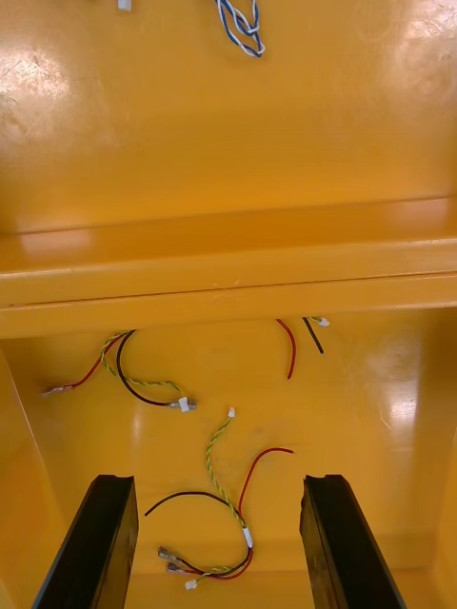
The z-distance from the camera to the surface at column 240, row 443 is 26.7cm.
The distance between the lens and the surface at column 140, row 155 is 19.5cm.
The camera depth at the surface at column 350, row 123 is 18.7cm.
The surface at column 277, row 127 sits 18.8cm from the camera.
When the surface at column 86, row 257 and the surface at column 348, row 448 are compared by camera distance, the farther is the surface at column 348, row 448.
